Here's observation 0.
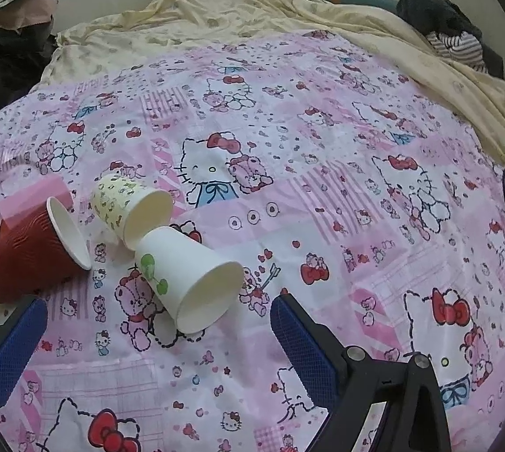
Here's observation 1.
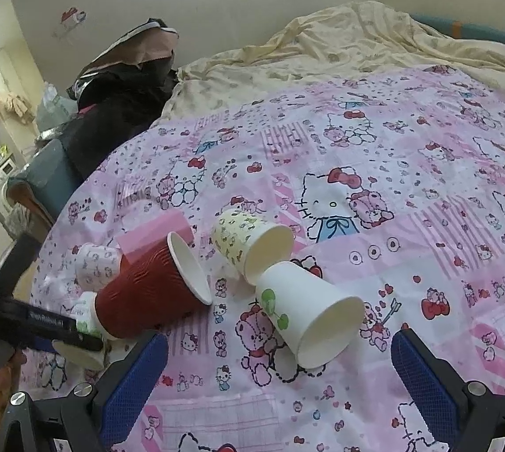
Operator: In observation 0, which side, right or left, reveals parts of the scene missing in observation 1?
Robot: right
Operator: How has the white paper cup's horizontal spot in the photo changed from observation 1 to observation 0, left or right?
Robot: left
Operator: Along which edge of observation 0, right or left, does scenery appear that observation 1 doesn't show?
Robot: right
